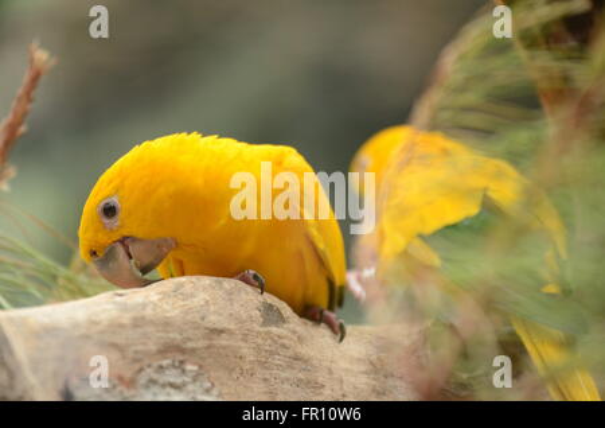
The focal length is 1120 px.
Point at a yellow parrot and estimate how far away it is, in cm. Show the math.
Position in the image: (456, 198)
Endpoints: (381, 131), (598, 397)
Size in pixels = √((598 - 381)² + (397 - 131)²) = 343 px
True size ≈ 29.0 cm
Distance from the camera = focal length · true size / size in pixels = 1120 · 29.0 / 343 = 94.7 cm
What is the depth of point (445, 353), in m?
0.949
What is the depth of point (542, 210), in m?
0.858
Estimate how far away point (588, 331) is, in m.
0.860
